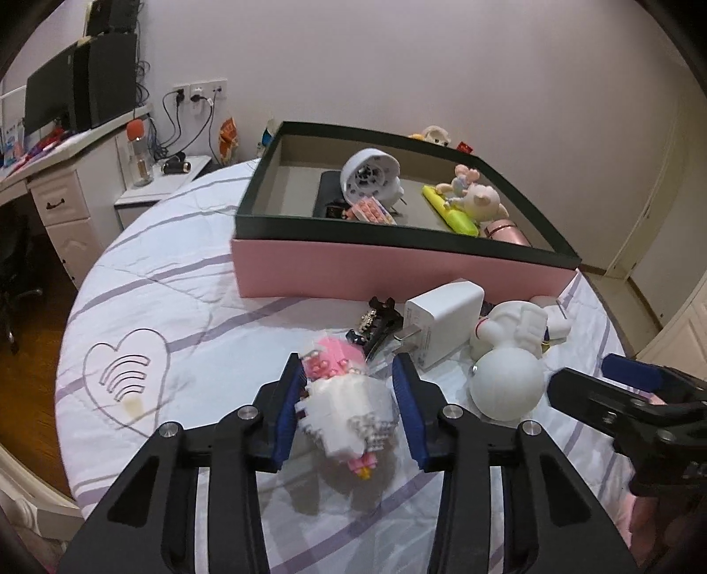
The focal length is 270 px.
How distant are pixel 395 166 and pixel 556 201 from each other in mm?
1820

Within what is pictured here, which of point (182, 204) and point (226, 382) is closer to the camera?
point (226, 382)

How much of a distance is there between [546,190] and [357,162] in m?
1.706

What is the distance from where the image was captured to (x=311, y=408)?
0.088 meters

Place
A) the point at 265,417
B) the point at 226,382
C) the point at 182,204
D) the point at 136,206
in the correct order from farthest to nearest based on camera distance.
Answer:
1. the point at 136,206
2. the point at 182,204
3. the point at 226,382
4. the point at 265,417

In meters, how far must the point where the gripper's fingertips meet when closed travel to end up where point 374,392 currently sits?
0.037

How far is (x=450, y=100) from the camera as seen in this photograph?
929mm

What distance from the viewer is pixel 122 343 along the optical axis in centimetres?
11.9

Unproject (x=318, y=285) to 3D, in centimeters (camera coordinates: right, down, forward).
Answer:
(-1.7, -0.3, 16.6)

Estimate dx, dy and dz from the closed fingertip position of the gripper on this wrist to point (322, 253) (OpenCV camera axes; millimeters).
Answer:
(-13, -55, 18)

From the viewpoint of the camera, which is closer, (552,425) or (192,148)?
(552,425)

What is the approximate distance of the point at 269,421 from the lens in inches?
2.94

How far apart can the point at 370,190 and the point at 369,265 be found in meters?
0.104

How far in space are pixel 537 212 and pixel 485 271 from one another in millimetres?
145

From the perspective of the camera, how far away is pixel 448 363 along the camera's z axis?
0.157 meters

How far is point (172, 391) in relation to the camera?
11.2 cm

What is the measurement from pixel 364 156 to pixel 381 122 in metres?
1.006

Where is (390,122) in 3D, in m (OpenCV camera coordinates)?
(0.187, -0.725, 1.008)

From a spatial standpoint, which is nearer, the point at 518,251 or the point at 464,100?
the point at 518,251

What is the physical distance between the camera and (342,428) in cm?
7.9

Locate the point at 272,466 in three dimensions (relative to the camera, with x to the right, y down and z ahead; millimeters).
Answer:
(-22, 51, 64)

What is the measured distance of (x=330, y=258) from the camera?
0.498ft

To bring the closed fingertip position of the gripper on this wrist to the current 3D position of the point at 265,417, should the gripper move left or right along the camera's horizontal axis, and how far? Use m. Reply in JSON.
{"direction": "left", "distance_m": 0.025}

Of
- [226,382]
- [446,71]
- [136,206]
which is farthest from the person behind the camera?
[446,71]

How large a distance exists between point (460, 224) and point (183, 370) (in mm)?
259

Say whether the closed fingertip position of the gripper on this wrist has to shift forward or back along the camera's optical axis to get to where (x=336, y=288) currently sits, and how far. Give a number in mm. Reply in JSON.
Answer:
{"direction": "forward", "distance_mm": 38}

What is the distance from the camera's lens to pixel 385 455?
113mm
